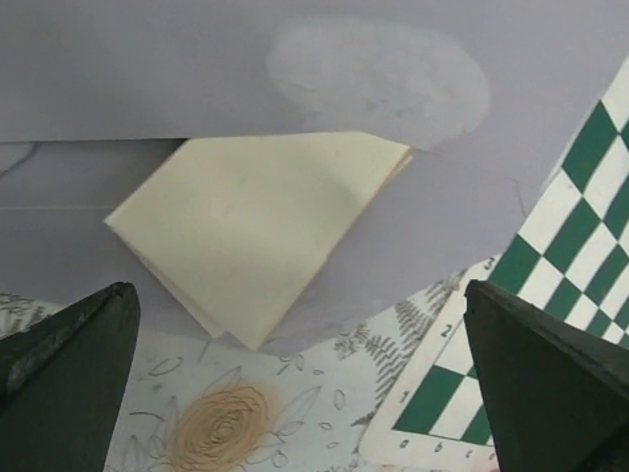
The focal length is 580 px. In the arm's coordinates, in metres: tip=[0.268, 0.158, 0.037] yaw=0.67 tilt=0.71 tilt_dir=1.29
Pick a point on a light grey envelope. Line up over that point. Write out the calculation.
Light grey envelope: pixel (185, 17)
Spot straight below the gripper: (245, 250)
Offset right in the picture ≈ -0.008 m
Offset up in the picture ≈ 0.065 m
Picture right, in the arm's axes = (cos(yaw), sin(yaw)) = (cos(0.67), sin(0.67)) = (0.784, 0.621)
Picture up, in the arm's axes = (-sin(yaw), cos(yaw)) = (-0.621, 0.784)
Move = offset right · picture right + offset up · picture up = -0.008 · (0.784, 0.621) + 0.065 · (-0.621, 0.784) = (-0.047, 0.046) m
New position = tip + move = (0.268, 0.158) + (-0.047, 0.046) = (0.221, 0.204) m
Length of the move = √((-0.047)² + 0.046²) = 0.066 m
Lined up to begin with (within 0.02 m)? 0.066 ≥ 0.02, so no
